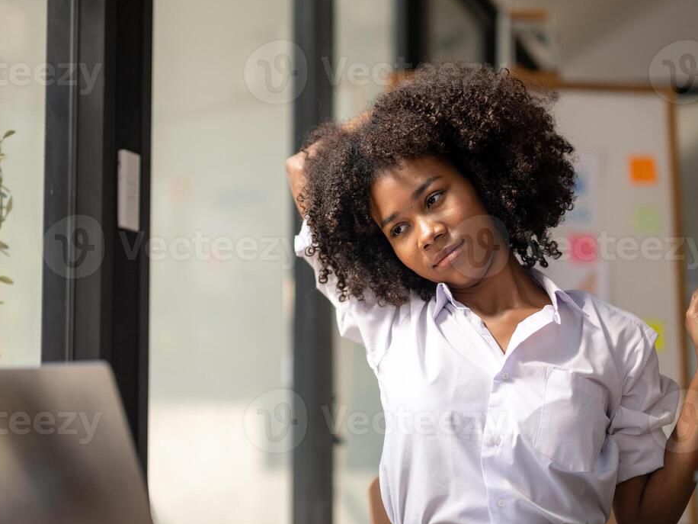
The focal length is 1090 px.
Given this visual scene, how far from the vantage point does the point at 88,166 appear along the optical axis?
1813mm

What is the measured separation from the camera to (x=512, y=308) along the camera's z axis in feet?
5.90

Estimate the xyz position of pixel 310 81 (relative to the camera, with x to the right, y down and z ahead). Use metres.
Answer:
(-0.11, -0.52, 3.13)

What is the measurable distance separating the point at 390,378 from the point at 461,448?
7.3 inches

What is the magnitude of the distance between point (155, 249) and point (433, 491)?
102 centimetres

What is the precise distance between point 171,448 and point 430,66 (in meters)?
1.05

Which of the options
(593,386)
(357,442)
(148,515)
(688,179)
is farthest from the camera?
(688,179)

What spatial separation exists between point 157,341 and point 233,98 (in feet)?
2.63

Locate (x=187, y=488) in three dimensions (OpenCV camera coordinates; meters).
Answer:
(-0.38, 0.54, 2.58)

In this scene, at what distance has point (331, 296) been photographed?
1972 mm

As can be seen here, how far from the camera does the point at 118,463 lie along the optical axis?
108 cm

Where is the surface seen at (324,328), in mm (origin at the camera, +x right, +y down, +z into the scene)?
(-74, 197, 3242)

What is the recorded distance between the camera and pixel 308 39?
3142mm

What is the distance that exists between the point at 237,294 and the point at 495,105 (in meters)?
1.19

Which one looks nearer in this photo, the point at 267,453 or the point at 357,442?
the point at 267,453

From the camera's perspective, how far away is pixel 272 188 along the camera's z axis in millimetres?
3076

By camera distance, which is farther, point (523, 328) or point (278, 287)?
point (278, 287)

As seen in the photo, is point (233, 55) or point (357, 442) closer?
point (233, 55)

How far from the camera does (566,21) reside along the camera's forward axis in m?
5.74

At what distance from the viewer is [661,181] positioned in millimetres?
3852

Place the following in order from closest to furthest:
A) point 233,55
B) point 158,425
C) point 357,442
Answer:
1. point 158,425
2. point 233,55
3. point 357,442

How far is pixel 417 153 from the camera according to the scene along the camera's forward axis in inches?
69.9

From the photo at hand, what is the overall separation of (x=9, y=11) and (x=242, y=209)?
1.25 meters
